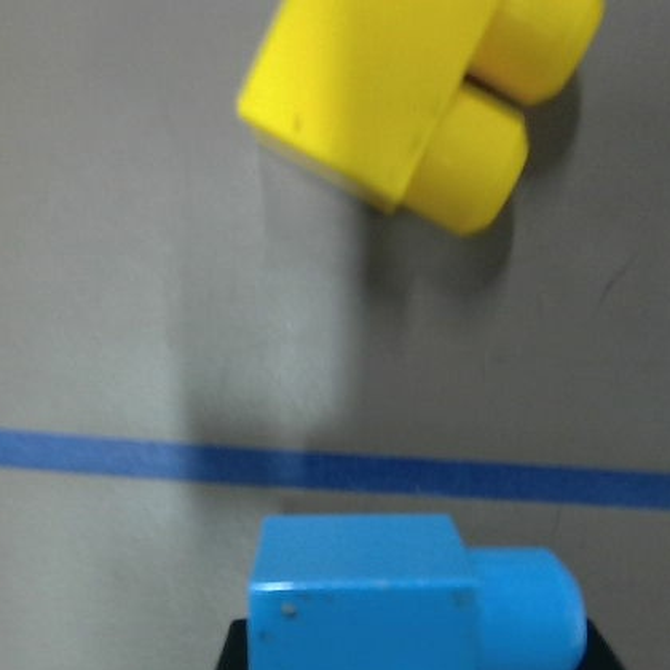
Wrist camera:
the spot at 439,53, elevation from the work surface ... 2.6 cm
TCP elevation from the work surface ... 3.7 cm
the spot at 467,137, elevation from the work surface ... 2.4 cm
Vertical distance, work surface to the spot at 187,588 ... 0.0 cm
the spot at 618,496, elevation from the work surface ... 0.0 cm
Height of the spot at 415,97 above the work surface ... 2.6 cm
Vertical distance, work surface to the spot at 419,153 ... 2.5 cm
